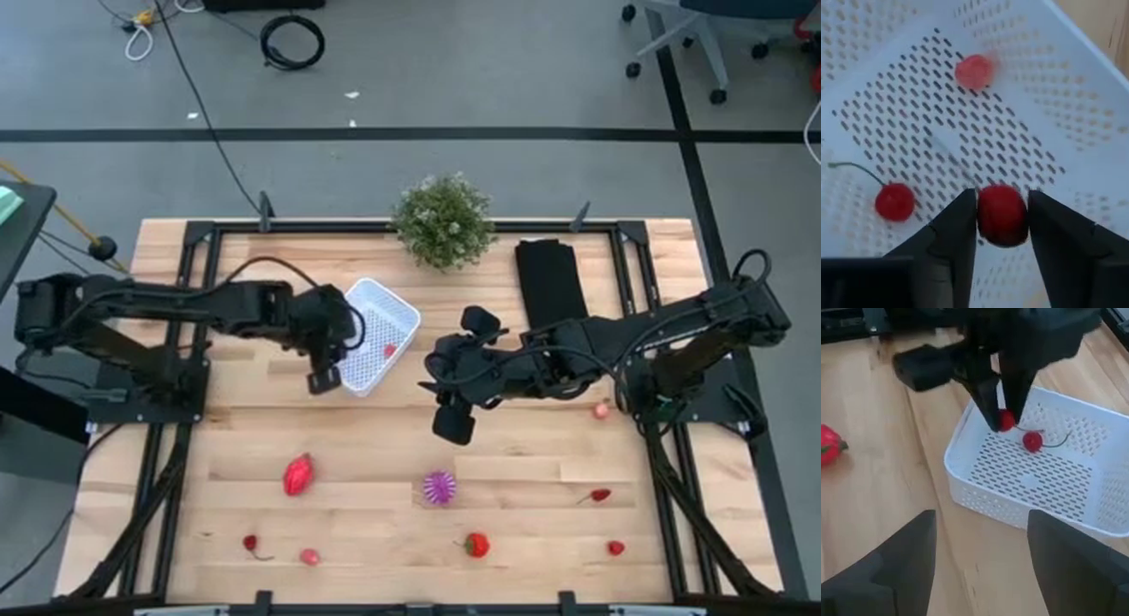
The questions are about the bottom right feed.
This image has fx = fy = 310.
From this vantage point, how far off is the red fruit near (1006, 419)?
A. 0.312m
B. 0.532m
A.
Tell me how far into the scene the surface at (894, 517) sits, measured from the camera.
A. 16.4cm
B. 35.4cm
B.
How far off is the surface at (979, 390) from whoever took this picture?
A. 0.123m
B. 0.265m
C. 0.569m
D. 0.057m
B.
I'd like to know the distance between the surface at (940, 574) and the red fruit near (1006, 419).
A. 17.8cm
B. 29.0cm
A.
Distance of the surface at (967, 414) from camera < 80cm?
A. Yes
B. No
A.
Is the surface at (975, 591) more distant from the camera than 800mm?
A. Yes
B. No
B.
